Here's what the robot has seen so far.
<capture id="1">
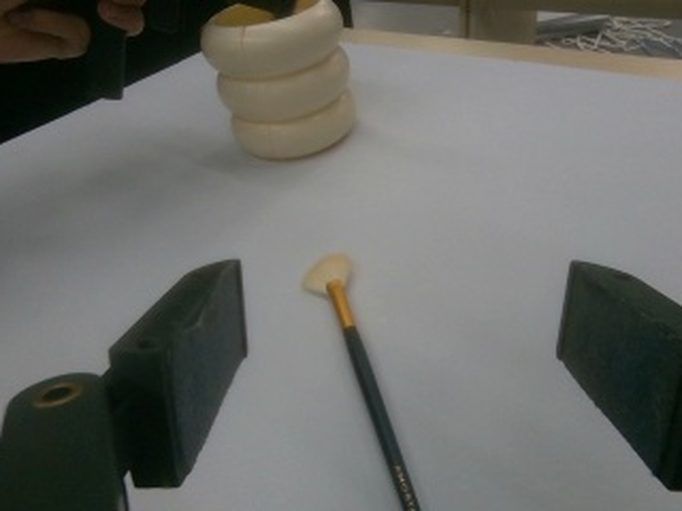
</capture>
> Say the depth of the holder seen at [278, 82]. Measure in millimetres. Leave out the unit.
320
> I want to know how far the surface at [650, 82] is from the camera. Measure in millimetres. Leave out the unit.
356
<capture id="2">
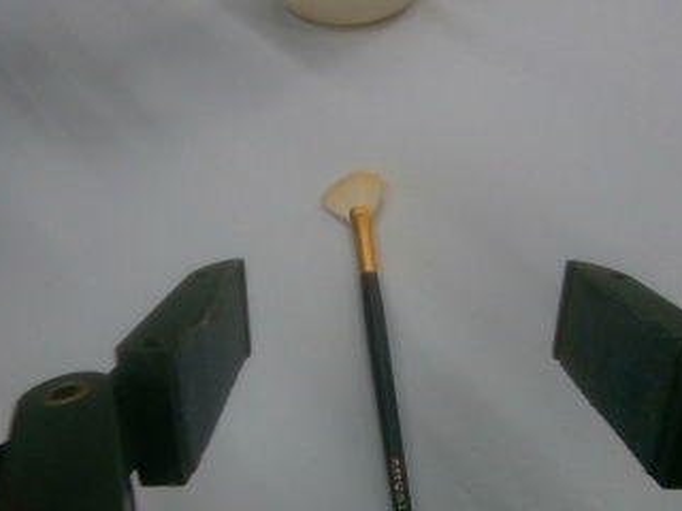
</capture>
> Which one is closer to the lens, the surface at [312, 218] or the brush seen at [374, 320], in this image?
brush seen at [374, 320]
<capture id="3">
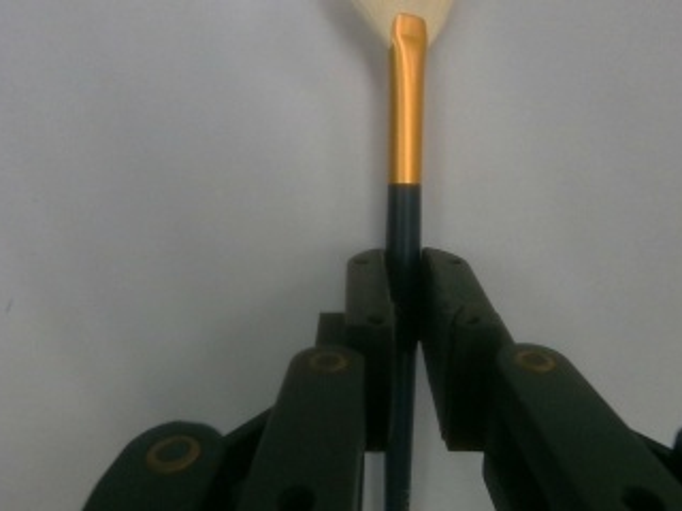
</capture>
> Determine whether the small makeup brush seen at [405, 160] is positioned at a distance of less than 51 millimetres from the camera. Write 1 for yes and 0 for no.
0
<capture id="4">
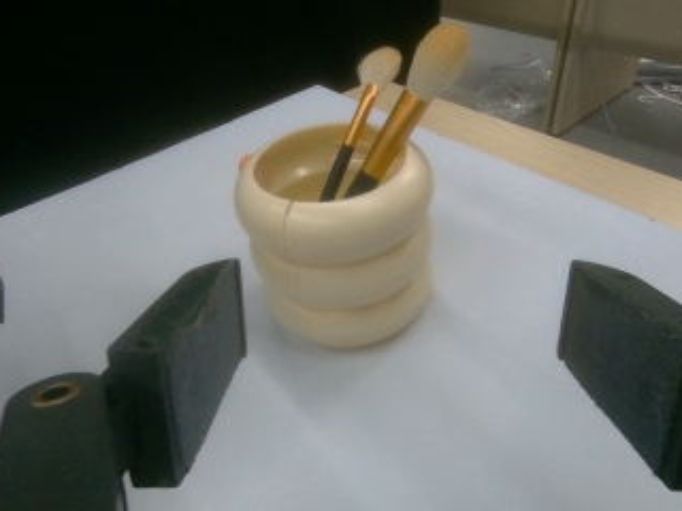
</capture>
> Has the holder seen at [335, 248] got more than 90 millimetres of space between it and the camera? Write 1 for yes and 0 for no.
1
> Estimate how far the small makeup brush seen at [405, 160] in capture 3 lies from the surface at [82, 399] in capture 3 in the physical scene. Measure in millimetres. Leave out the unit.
96
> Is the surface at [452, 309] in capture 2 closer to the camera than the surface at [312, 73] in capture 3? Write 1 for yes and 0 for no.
0
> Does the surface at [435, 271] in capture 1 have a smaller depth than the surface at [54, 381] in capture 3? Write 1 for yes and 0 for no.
0
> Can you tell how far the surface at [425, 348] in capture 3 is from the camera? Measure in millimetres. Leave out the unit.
87
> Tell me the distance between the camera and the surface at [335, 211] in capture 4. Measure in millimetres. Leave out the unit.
203
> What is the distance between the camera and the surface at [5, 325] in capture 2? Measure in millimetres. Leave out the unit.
189
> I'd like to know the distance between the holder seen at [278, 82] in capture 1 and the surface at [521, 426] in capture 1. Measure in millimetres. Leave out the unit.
261
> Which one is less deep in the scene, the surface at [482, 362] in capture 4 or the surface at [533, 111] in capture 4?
surface at [482, 362] in capture 4
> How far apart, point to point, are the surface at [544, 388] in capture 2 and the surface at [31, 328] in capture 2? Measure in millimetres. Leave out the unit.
199
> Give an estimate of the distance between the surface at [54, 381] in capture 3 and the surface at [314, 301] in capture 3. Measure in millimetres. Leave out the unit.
66
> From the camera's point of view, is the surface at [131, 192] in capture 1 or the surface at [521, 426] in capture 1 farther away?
surface at [131, 192] in capture 1
